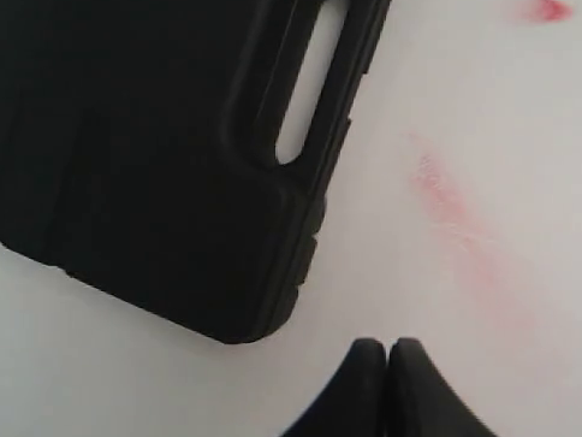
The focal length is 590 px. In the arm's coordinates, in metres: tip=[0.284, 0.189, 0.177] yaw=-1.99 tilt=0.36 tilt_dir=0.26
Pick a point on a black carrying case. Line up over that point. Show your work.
Black carrying case: pixel (143, 93)
Going straight down, the gripper lands at: (458, 284)
Gap right in the image ≈ -0.145 m
Gap up in the image ≈ 0.089 m
Image right, in the arm's axes = (cos(yaw), sin(yaw)) = (cos(-1.99), sin(-1.99)) = (-0.407, -0.913)
Image up, in the arm's axes = (-sin(yaw), cos(yaw)) = (0.913, -0.407)
Move = gap right · image right + gap up · image up = -0.145 · (-0.407, -0.913) + 0.089 · (0.913, -0.407) = (0.140, 0.096) m
Goal = tip + move = (0.284, 0.189) + (0.140, 0.096) = (0.424, 0.285) m
Length of the move = √(0.140² + 0.096²) = 0.170 m
Already lined up (within 0.02 m)? 0.170 ≥ 0.02, so no
